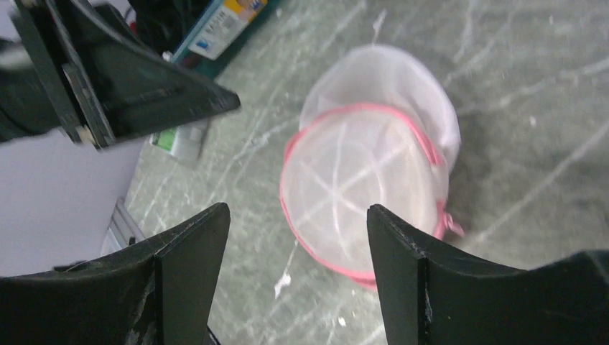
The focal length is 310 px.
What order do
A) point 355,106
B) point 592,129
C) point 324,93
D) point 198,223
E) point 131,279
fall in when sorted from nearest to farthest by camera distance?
point 131,279 < point 198,223 < point 592,129 < point 355,106 < point 324,93

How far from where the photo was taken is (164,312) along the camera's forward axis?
84 millimetres

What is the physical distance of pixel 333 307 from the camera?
29.4cm

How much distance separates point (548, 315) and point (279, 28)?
450 millimetres

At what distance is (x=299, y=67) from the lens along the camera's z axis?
387 millimetres

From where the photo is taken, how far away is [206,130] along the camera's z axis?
0.51 metres

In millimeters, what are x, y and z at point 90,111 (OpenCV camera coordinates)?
(-131, -36, 184)

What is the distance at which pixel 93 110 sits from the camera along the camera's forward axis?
0.18m

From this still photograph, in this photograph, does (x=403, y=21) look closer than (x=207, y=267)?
No

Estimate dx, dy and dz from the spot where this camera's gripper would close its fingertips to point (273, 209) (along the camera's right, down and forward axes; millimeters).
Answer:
(-38, 27, 222)

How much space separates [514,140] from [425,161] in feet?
0.23

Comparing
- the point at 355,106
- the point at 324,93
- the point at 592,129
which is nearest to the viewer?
the point at 592,129

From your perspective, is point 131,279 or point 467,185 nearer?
point 131,279

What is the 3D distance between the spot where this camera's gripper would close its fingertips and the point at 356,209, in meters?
0.10

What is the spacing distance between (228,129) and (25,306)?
436 mm

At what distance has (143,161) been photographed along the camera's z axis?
25.82 inches

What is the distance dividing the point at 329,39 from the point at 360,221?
228 millimetres

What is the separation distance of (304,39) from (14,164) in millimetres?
571

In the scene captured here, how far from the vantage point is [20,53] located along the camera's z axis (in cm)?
18.3

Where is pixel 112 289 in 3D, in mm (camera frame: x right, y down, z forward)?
(-40, 24, 62)

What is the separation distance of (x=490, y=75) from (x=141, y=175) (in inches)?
25.49

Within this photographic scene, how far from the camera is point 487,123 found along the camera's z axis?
0.24 m

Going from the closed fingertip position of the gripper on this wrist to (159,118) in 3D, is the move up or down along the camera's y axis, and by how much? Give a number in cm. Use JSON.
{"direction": "up", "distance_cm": 5.3}

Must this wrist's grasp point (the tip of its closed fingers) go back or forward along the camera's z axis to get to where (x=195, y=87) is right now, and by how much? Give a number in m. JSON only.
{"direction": "forward", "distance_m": 0.058}

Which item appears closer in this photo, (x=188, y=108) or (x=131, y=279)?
(x=131, y=279)

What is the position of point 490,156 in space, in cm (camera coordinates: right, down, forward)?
(13.5, -1.1, 23.1)

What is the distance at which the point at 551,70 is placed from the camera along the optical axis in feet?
0.71
